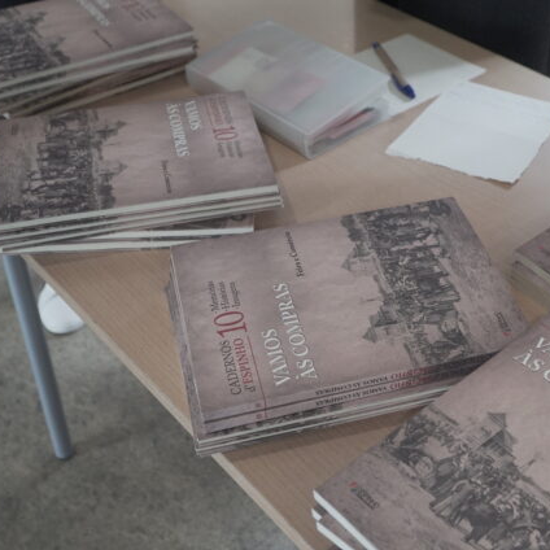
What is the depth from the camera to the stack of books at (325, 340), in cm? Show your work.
Edge pixels: (181, 355), (508, 286)
Physical size across the view: about 28.3 cm
Apparent size = sqrt((508 - 181)^2 + (355 - 286)^2) = 334 px
Focal length: about 750 px
Distance from the camera = focal length * physical size / apparent size = 750 * 28.3 / 334 = 63.5 cm
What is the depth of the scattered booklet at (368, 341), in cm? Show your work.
Edge pixels: (179, 361), (509, 289)
Physical size across the view: about 28.6 cm
Apparent size = sqrt((509 - 179)^2 + (361 - 289)^2) = 338 px
Distance from the camera = focal length * physical size / apparent size = 750 * 28.6 / 338 = 63.5 cm
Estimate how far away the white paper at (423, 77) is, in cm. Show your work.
Edge pixels: (385, 116), (484, 69)
Physical size across the view: about 14.2 cm
Apparent size = sqrt((484 - 385)^2 + (116 - 69)^2) = 110 px
Distance from the camera = focal length * physical size / apparent size = 750 * 14.2 / 110 = 96.8 cm
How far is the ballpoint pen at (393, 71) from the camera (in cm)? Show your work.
Edge pixels: (372, 43), (412, 99)
Physical size across the view: about 9.0 cm
Apparent size = sqrt((412 - 372)^2 + (99 - 43)^2) = 69 px
Distance from the camera = focal length * physical size / apparent size = 750 * 9.0 / 69 = 97.8 cm
